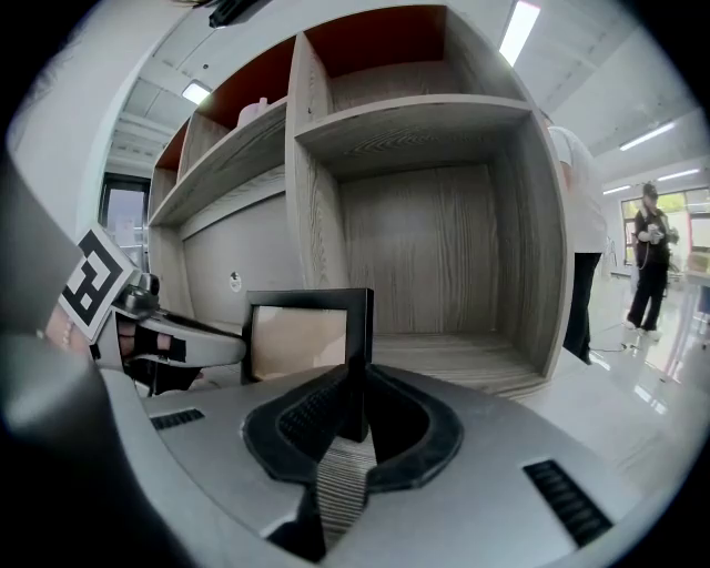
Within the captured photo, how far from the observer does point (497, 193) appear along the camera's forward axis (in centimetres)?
18.3

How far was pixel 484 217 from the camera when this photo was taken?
0.678ft

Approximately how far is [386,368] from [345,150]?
0.227 meters

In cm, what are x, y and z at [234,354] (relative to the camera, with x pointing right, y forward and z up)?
(-11.5, 12.9, -6.8)

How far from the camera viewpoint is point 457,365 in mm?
168

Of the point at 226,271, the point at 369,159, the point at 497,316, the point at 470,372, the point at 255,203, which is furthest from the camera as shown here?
the point at 226,271

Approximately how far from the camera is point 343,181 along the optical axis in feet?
0.829

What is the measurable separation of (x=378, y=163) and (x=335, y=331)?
22.6 centimetres

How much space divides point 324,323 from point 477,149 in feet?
0.909

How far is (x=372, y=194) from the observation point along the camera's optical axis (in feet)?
0.818

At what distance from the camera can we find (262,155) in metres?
0.222

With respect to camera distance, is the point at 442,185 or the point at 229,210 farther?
the point at 229,210

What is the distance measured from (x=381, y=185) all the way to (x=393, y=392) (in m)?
0.269

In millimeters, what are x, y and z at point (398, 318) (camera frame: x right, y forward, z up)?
(69, 269, -62)

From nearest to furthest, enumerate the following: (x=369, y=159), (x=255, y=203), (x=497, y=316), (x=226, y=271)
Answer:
(x=369, y=159) → (x=497, y=316) → (x=255, y=203) → (x=226, y=271)

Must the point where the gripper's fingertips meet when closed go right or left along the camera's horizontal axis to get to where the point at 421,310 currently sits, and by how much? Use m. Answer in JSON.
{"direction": "right", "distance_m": 0.109}

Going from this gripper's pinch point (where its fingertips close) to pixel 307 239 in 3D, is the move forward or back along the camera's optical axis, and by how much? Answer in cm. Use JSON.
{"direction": "forward", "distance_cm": 5.4}

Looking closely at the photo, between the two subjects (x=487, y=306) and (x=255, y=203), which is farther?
(x=255, y=203)

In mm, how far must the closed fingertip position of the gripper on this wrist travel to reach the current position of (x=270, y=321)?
84

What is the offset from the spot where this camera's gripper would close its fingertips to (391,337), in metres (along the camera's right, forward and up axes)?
(0.062, 0.157, -0.039)

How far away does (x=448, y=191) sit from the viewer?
0.710 ft

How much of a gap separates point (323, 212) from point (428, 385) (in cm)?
20.2

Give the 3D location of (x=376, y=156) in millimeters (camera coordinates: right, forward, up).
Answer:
(25, 189, 165)

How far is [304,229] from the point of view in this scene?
155 millimetres

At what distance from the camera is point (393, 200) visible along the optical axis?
242 mm

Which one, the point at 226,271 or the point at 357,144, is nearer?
the point at 357,144

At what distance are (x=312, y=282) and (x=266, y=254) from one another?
0.223 m
